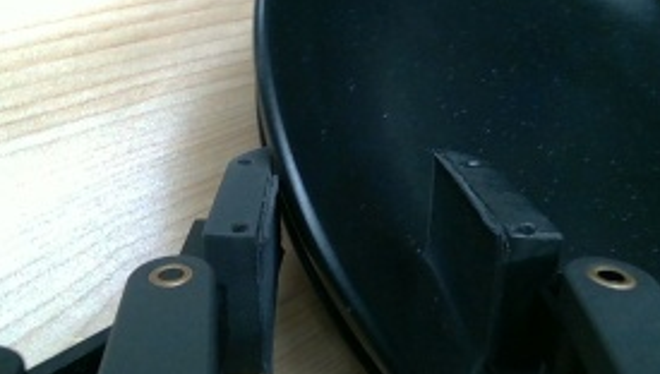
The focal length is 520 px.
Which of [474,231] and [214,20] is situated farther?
[214,20]

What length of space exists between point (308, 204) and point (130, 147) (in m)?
0.071

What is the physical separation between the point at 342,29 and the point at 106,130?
74 mm

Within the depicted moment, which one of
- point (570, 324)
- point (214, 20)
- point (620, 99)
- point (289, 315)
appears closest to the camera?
point (570, 324)

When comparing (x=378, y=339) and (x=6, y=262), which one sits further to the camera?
(x=6, y=262)

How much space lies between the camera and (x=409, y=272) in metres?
0.118

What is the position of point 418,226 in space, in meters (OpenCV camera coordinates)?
(0.023, 0.010, 0.139)

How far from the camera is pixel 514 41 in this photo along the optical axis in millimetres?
202

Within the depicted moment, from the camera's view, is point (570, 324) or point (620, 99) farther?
point (620, 99)

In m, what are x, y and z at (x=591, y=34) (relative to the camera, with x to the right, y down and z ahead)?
(0.105, -0.062, 0.210)

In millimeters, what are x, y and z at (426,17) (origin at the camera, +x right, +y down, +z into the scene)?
(34, -60, 182)

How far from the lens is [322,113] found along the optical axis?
0.435 feet

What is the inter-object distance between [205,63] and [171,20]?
18 millimetres

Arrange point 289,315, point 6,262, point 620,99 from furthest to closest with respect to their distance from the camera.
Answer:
1. point 620,99
2. point 289,315
3. point 6,262

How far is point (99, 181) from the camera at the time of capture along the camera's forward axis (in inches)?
5.15

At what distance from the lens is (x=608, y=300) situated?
0.066 m

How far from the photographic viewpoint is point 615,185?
193 mm

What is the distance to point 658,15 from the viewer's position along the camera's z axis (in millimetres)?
208

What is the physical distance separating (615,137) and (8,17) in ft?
0.691

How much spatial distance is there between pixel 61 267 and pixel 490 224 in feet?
0.314

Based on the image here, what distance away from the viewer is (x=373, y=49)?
0.540 ft

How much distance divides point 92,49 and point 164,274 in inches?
4.04

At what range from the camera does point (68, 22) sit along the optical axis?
145 millimetres
